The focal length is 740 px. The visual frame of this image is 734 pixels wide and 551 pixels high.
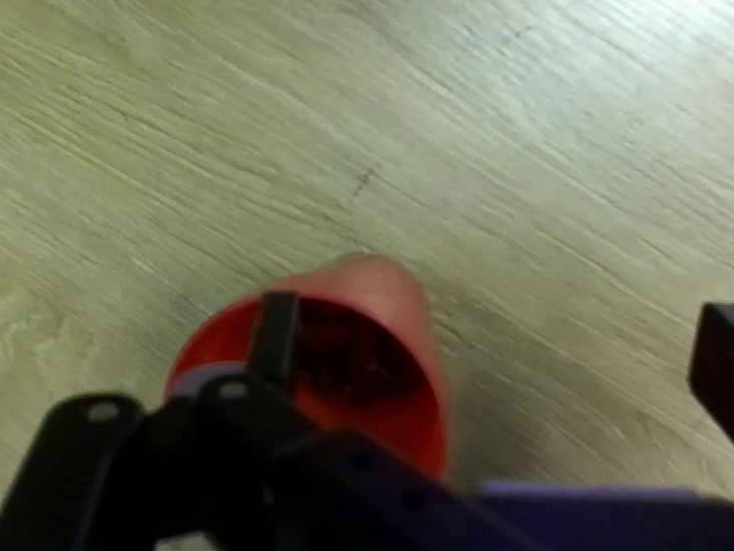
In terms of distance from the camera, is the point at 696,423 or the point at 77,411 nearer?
the point at 77,411

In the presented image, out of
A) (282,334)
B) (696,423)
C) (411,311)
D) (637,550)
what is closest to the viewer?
(637,550)

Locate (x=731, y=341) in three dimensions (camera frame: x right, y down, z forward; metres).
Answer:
(0.071, 0.013, 0.147)

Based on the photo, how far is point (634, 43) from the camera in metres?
0.25

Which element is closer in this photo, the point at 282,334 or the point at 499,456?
the point at 282,334

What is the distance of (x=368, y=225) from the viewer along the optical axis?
27.8cm

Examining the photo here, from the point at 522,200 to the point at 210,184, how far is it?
117 millimetres

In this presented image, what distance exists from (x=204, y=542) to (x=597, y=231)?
20.4 centimetres

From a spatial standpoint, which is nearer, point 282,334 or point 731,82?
point 282,334

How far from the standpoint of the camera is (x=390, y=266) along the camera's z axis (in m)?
0.27

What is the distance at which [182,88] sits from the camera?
0.28m

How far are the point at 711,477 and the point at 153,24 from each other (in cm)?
26.8

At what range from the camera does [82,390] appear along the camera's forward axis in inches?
12.10

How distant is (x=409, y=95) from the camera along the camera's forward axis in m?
0.27

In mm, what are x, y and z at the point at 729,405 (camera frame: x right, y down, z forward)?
(71, 25, 148)

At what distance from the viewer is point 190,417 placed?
114mm

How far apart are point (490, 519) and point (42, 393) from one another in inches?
10.87

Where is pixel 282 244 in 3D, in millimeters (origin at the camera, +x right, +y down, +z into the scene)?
(-33, -12, 283)

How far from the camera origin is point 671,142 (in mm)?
258

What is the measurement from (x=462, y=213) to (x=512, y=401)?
0.07m

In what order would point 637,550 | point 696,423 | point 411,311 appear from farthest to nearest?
1. point 696,423
2. point 411,311
3. point 637,550

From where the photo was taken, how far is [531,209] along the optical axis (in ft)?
0.88

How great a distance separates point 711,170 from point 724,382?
0.13 metres
